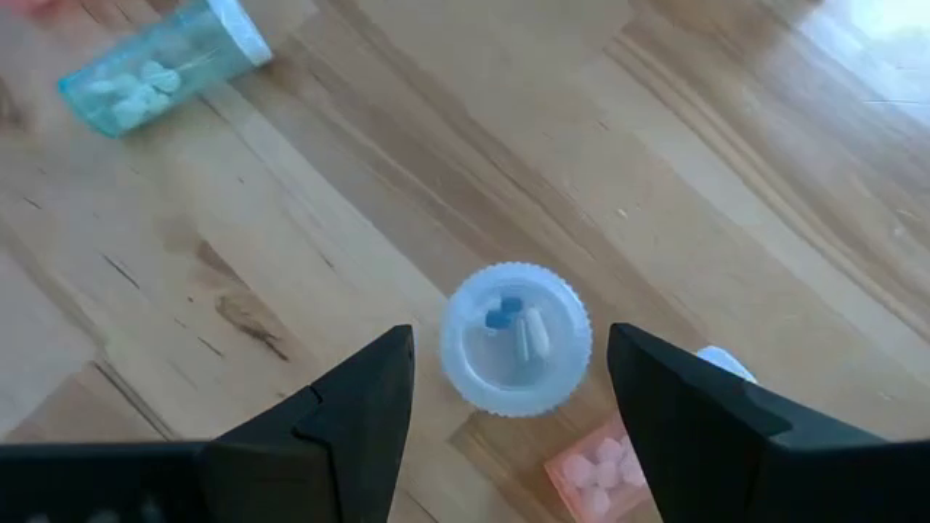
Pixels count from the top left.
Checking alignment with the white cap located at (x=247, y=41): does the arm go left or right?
left
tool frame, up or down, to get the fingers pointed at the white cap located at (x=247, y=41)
Up
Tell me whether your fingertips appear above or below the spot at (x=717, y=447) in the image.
Above
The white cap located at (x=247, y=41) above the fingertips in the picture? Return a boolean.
True
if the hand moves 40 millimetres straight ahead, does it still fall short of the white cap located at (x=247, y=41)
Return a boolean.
True
